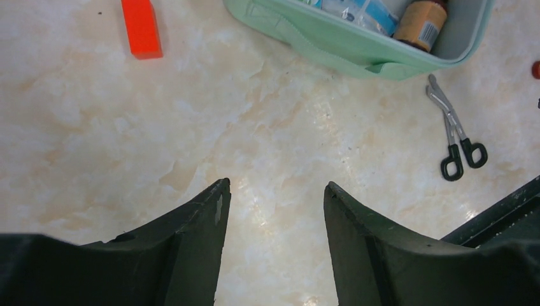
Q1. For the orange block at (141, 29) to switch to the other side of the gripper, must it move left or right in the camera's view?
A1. Right

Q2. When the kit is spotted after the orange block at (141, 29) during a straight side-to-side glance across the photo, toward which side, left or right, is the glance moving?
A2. Right

